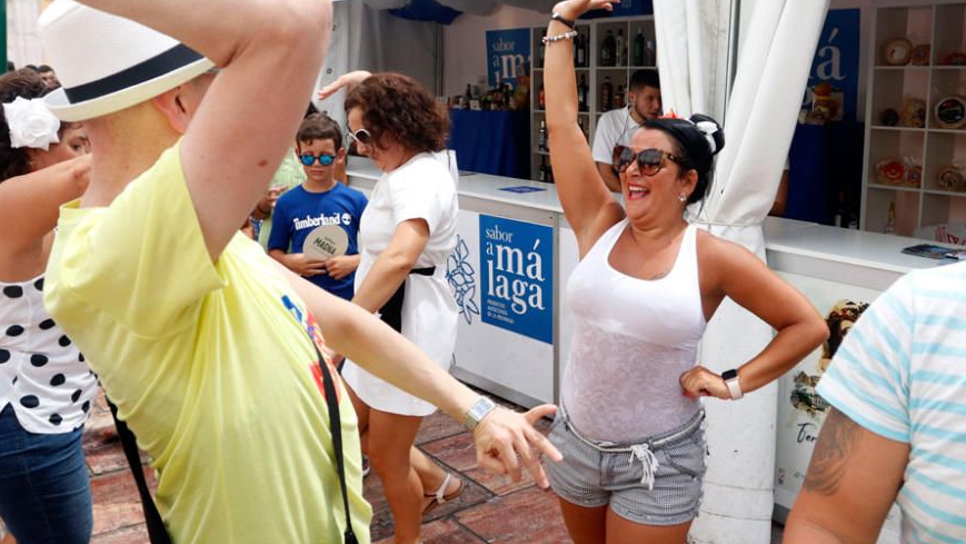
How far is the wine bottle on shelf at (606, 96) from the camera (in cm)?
952.3
